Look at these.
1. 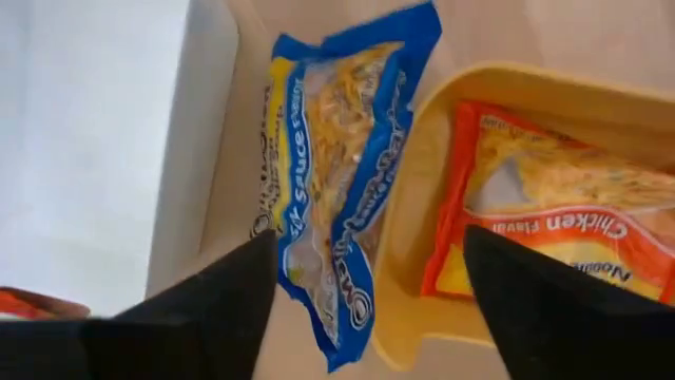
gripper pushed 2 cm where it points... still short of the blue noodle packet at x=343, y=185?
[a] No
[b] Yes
b

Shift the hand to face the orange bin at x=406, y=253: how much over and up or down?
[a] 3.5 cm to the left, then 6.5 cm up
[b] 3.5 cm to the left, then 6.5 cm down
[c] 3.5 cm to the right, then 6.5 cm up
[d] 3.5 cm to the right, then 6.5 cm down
d

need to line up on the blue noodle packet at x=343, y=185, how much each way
0.9 cm to the left, then 1.0 cm up

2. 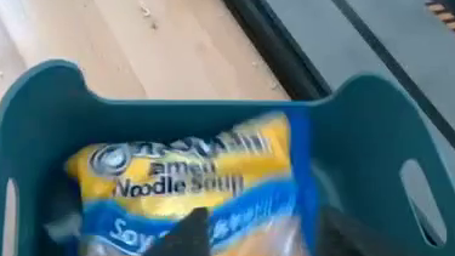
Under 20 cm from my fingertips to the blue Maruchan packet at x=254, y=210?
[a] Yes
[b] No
a

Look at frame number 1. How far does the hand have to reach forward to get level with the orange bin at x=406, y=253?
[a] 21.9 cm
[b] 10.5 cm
b

